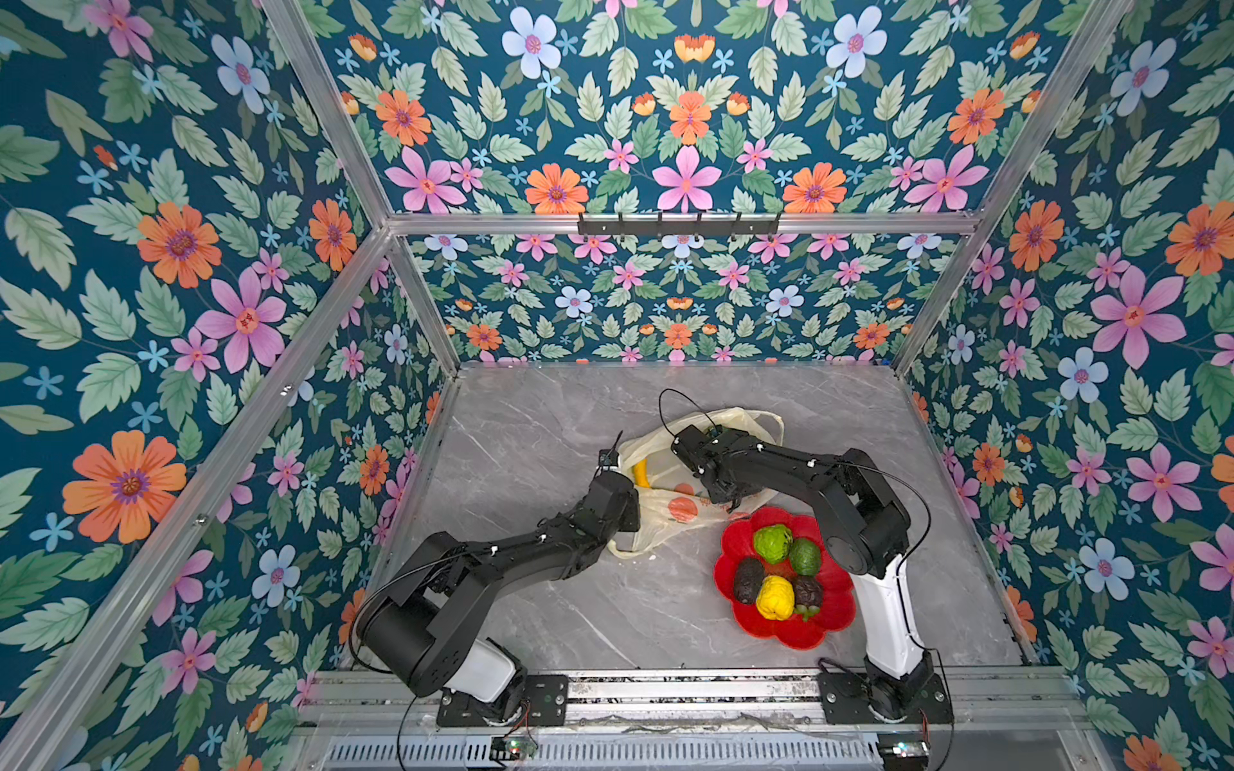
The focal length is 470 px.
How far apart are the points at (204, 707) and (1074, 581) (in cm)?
127.6
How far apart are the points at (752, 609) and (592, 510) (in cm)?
34.7
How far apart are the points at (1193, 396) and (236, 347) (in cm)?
125.6
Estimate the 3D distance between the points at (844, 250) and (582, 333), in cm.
63.8
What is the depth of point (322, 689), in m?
0.779
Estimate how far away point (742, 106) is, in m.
0.797
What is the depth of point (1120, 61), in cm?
69.0
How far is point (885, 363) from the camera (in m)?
1.257
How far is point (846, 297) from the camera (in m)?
1.120
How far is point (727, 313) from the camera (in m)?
1.150
